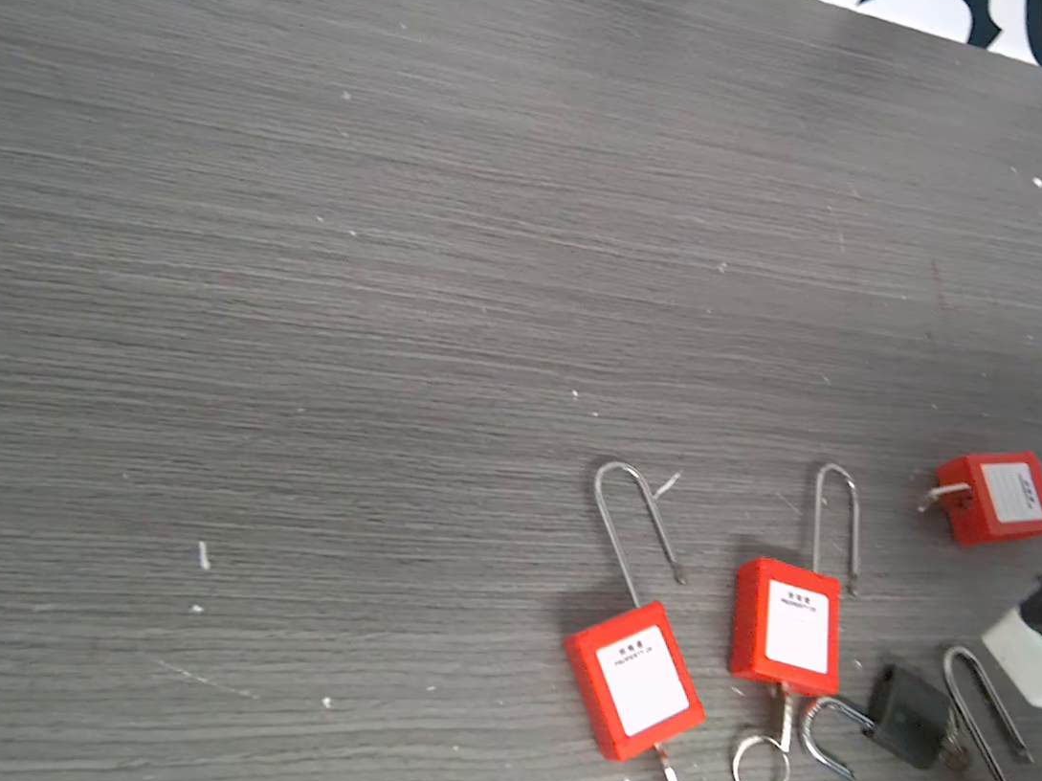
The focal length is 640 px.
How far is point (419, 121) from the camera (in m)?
0.323
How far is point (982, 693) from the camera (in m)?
0.300
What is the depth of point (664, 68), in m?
0.379
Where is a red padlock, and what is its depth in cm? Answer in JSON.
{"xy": [643, 702], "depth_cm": 23.9}
